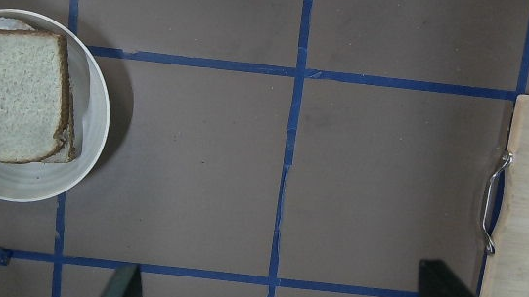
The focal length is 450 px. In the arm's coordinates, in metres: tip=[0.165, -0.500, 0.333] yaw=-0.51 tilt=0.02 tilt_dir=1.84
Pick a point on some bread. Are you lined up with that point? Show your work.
Bread: pixel (12, 78)
Where the gripper would land: (260, 137)
Gap right in the picture ~ -0.247 m
Gap up in the picture ~ 0.070 m
Picture right, in the arm's axes = (cos(yaw), sin(yaw)) = (cos(-0.51), sin(-0.51)) = (0.873, -0.488)
Picture up, in the arm's axes = (-sin(yaw), cos(yaw)) = (0.488, 0.873)
Move = gap right * picture right + gap up * picture up = -0.247 * (0.873, -0.488) + 0.070 * (0.488, 0.873) = (-0.181, 0.182) m
New position = tip + move = (0.165, -0.500) + (-0.181, 0.182) = (-0.016, -0.318) m
Length of the move = sqrt((-0.181)**2 + 0.182**2) = 0.257 m
Lined up (within 0.02 m)? 0.257 >= 0.02, so no
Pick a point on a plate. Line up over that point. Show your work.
Plate: pixel (36, 181)
Where the gripper would land: (260, 137)
Gap right in the picture ~ -0.246 m
Gap up in the picture ~ -0.043 m
Picture right, in the arm's axes = (cos(yaw), sin(yaw)) = (cos(-0.51), sin(-0.51)) = (0.873, -0.488)
Picture up, in the arm's axes = (-sin(yaw), cos(yaw)) = (0.488, 0.873)
Move = gap right * picture right + gap up * picture up = -0.246 * (0.873, -0.488) + (-0.043) * (0.488, 0.873) = (-0.236, 0.083) m
New position = tip + move = (0.165, -0.500) + (-0.236, 0.083) = (-0.071, -0.417) m
Length of the move = sqrt((-0.236)**2 + 0.083**2) = 0.250 m
Lined up already (within 0.02 m)? 0.250 >= 0.02, so no
